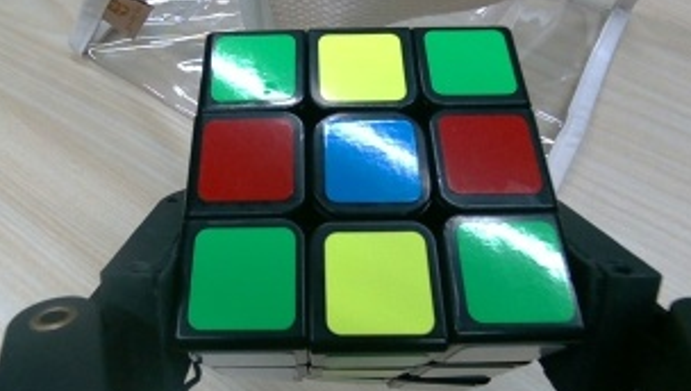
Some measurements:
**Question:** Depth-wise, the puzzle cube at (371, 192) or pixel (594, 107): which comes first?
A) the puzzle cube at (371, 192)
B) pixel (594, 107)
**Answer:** A)

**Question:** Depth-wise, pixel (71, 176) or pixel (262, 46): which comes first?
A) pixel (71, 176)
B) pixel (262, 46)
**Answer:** B)

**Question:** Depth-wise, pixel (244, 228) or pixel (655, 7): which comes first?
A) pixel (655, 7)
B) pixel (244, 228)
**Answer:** B)

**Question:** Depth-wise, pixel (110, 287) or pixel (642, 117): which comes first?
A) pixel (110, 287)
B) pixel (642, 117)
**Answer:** A)

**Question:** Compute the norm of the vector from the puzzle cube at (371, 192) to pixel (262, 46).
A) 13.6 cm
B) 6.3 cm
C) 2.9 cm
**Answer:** C)

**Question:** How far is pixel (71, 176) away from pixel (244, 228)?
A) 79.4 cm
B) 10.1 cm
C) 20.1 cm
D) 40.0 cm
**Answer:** C)

